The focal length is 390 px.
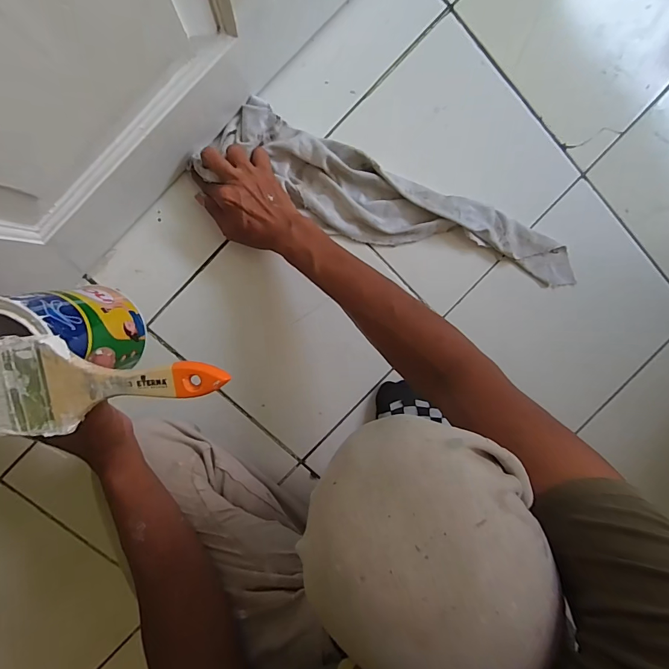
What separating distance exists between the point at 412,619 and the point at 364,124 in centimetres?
55.4

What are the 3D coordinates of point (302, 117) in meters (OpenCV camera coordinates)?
(-0.043, -0.290, 0.520)

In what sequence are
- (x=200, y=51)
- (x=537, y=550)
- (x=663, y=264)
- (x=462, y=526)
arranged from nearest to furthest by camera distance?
(x=462, y=526)
(x=537, y=550)
(x=200, y=51)
(x=663, y=264)

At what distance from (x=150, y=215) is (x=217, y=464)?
0.336 meters

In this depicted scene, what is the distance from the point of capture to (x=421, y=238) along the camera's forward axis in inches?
21.91

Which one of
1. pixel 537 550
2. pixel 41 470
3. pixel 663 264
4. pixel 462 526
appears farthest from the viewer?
pixel 663 264

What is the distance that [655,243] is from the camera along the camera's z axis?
641 millimetres

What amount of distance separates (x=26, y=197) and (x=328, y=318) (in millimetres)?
358

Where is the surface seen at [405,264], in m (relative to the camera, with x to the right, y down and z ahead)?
(0.108, -0.106, 0.589)

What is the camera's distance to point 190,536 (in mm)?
409

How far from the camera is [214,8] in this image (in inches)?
12.93

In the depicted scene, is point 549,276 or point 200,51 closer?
point 200,51

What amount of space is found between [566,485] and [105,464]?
15.33 inches

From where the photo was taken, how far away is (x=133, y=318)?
1.293 feet

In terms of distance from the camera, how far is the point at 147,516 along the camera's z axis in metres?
0.384

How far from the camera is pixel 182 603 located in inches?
15.09

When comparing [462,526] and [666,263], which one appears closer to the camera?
[462,526]

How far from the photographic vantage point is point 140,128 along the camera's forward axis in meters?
0.372

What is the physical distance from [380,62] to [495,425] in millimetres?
488

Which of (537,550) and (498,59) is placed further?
(498,59)

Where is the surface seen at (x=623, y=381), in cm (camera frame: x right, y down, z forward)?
(45.8, 7.5, 61.7)

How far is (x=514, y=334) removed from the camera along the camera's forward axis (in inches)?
23.27

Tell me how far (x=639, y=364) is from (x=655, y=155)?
32.3 centimetres
